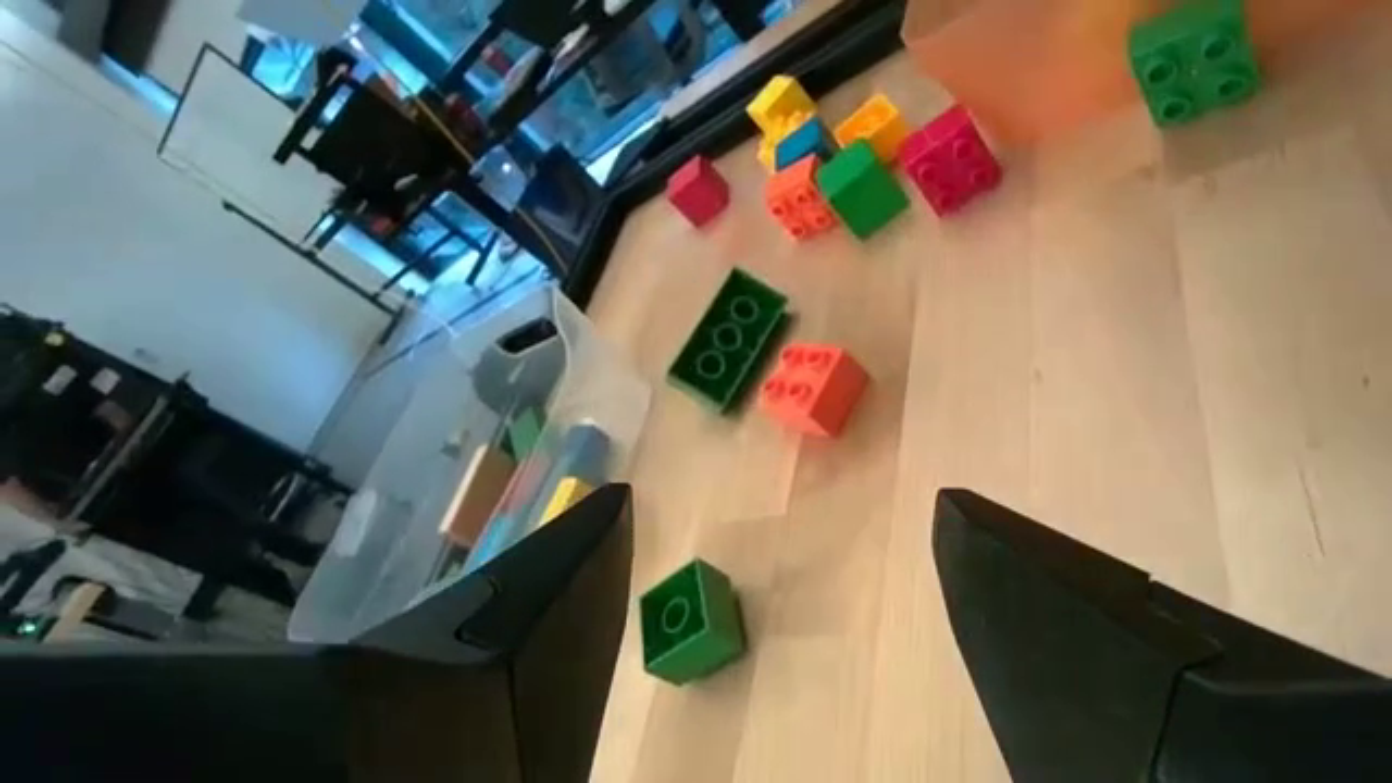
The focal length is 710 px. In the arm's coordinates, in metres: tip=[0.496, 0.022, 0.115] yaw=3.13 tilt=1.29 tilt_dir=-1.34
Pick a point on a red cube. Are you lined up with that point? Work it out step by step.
Red cube: pixel (699, 192)
Going straight down, the gripper lands at: (1061, 758)
Gap right in the image ~ -0.085 m
Gap up in the image ~ 0.374 m
Image right, in the arm's axes = (cos(yaw), sin(yaw)) = (cos(3.13), sin(3.13)) = (-1.000, 0.012)
Image up, in the arm's axes = (-sin(yaw), cos(yaw)) = (-0.012, -1.000)
Move = gap right * image right + gap up * image up = -0.085 * (-1.000, 0.012) + 0.374 * (-0.012, -1.000) = (0.081, -0.375) m
New position = tip + move = (0.496, 0.022) + (0.081, -0.375) = (0.577, -0.353) m
Distance to move = sqrt(0.081**2 + (-0.375)**2) = 0.384 m
Lined up (within 0.02 m)? 0.384 >= 0.02, so no
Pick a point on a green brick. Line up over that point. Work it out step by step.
Green brick: pixel (1197, 68)
Going straight down, the gripper lands at: (1061, 758)
Gap right in the image ~ 0.129 m
Gap up in the image ~ 0.179 m
Image right, in the arm's axes = (cos(yaw), sin(yaw)) = (cos(3.13), sin(3.13)) = (-1.000, 0.012)
Image up, in the arm's axes = (-sin(yaw), cos(yaw)) = (-0.012, -1.000)
Move = gap right * image right + gap up * image up = 0.129 * (-1.000, 0.012) + 0.179 * (-0.012, -1.000) = (-0.131, -0.177) m
New position = tip + move = (0.496, 0.022) + (-0.131, -0.177) = (0.365, -0.155) m
Distance to move = sqrt((-0.131)**2 + (-0.177)**2) = 0.220 m
Lined up before moving (within 0.02 m)? 0.220 >= 0.02, so no
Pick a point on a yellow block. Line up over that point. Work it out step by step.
Yellow block: pixel (877, 122)
Going straight down, the gripper lands at: (1061, 758)
Gap right in the image ~ 0.033 m (measured in the arm's xy plane; from this camera angle, the point appears left of the landing spot)
Gap up in the image ~ 0.287 m
Image right, in the arm's axes = (cos(yaw), sin(yaw)) = (cos(3.13), sin(3.13)) = (-1.000, 0.012)
Image up, in the arm's axes = (-sin(yaw), cos(yaw)) = (-0.012, -1.000)
Move = gap right * image right + gap up * image up = 0.033 * (-1.000, 0.012) + 0.287 * (-0.012, -1.000) = (-0.036, -0.287) m
New position = tip + move = (0.496, 0.022) + (-0.036, -0.287) = (0.460, -0.265) m
Distance to move = sqrt((-0.036)**2 + (-0.287)**2) = 0.289 m
Lined up before moving (within 0.02 m)? 0.289 >= 0.02, so no
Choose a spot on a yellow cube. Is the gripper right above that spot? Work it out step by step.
Yellow cube: pixel (779, 101)
Going straight down, the gripper lands at: (1061, 758)
Gap right in the image ~ -0.011 m
Gap up in the image ~ 0.387 m
Image right, in the arm's axes = (cos(yaw), sin(yaw)) = (cos(3.13), sin(3.13)) = (-1.000, 0.012)
Image up, in the arm's axes = (-sin(yaw), cos(yaw)) = (-0.012, -1.000)
Move = gap right * image right + gap up * image up = -0.011 * (-1.000, 0.012) + 0.387 * (-0.012, -1.000) = (0.006, -0.387) m
New position = tip + move = (0.496, 0.022) + (0.006, -0.387) = (0.502, -0.365) m
Distance to move = sqrt(0.006**2 + (-0.387)**2) = 0.387 m
Lined up (within 0.02 m)? 0.387 >= 0.02, so no
